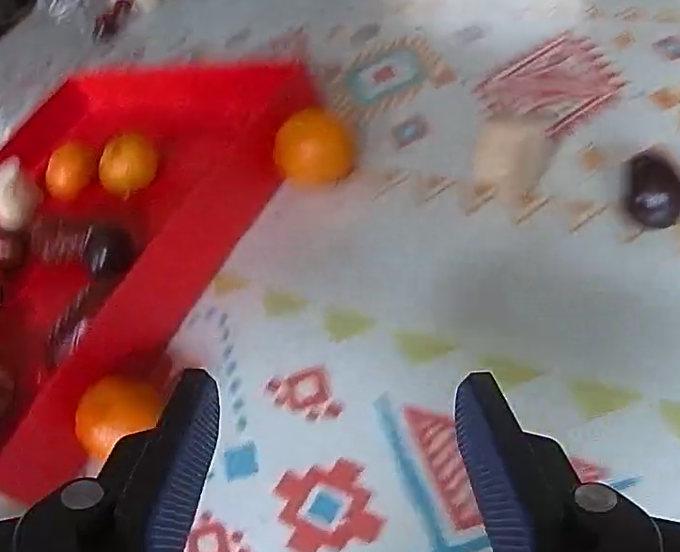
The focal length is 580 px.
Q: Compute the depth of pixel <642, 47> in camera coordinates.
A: about 24.8cm
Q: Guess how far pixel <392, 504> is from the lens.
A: about 16.3cm
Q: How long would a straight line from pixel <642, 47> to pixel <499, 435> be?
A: about 24.9cm
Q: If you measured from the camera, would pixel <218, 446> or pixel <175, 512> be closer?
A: pixel <175, 512>
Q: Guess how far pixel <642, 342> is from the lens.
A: about 16.5cm
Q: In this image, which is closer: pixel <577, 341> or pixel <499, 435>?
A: pixel <499, 435>
